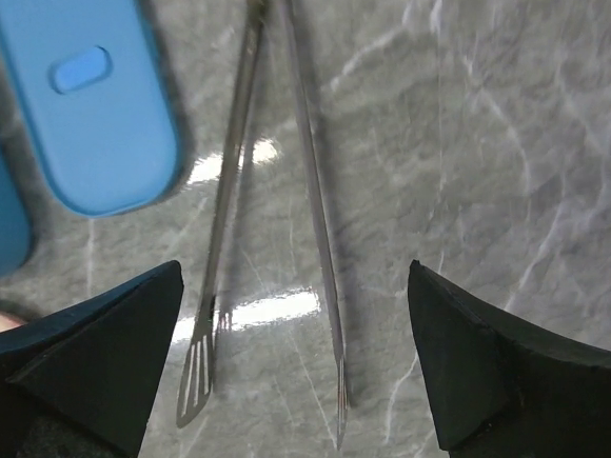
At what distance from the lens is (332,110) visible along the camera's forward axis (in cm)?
24.3

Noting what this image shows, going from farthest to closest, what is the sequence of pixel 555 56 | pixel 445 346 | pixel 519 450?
pixel 555 56 > pixel 445 346 > pixel 519 450

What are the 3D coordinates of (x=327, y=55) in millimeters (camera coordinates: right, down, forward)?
(13, -101, 239)

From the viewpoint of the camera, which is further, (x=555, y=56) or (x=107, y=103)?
(x=107, y=103)

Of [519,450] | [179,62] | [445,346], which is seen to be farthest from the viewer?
[179,62]

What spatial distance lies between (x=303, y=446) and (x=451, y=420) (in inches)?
8.21

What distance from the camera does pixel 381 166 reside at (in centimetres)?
24.3

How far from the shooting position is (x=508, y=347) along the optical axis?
7.7cm

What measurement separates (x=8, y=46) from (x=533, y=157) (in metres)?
0.334

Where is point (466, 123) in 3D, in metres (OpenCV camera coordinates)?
(0.090, -0.059, 0.231)

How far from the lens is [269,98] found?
24.9 cm

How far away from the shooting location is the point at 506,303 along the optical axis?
0.797 ft

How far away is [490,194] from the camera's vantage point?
0.769ft

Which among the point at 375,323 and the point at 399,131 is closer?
the point at 399,131

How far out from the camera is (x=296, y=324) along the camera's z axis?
270 mm

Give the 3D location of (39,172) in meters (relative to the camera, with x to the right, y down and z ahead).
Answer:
(-0.186, -0.040, 0.288)

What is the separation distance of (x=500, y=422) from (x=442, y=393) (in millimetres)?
35

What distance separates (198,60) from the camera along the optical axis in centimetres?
25.3

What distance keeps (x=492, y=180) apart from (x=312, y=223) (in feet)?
0.352

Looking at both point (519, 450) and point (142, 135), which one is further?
point (142, 135)

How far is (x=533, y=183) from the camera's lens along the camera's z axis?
0.229 m

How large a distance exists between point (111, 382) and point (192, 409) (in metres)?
0.219

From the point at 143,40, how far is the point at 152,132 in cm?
5.4
